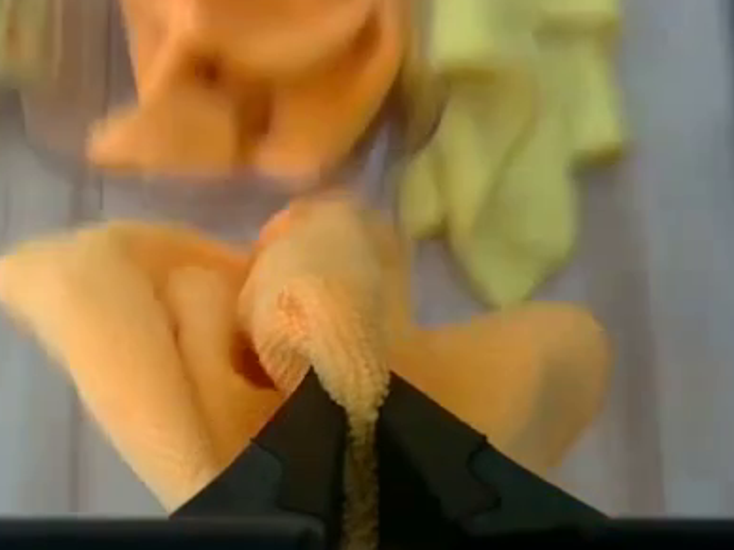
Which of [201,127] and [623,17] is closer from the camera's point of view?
[201,127]

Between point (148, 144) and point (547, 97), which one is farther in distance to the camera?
point (547, 97)

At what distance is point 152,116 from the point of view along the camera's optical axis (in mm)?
255

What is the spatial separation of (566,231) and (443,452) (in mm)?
280

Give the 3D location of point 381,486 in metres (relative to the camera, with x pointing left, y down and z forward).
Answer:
(-0.002, 0.029, 0.085)

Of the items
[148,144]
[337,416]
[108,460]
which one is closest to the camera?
[337,416]

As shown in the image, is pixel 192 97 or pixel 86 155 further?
pixel 86 155

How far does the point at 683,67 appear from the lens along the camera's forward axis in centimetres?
36.8

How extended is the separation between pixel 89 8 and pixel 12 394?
0.227 metres

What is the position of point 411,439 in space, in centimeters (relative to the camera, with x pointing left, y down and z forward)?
(-0.5, 2.0, 7.7)

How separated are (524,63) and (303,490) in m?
0.295

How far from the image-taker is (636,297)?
345mm

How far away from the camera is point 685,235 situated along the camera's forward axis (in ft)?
1.158

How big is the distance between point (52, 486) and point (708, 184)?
1.283ft

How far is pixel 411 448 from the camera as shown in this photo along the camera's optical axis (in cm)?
7.4

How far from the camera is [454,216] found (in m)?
0.319

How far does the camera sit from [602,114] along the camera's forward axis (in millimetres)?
340

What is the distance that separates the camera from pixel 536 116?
0.330m

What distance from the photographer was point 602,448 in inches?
13.08

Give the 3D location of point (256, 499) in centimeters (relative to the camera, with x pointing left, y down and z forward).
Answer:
(1.1, 2.3, 6.0)

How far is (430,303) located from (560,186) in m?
0.091

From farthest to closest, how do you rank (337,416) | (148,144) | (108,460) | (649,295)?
(649,295) → (108,460) → (148,144) → (337,416)

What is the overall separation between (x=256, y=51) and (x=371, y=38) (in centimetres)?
5.8
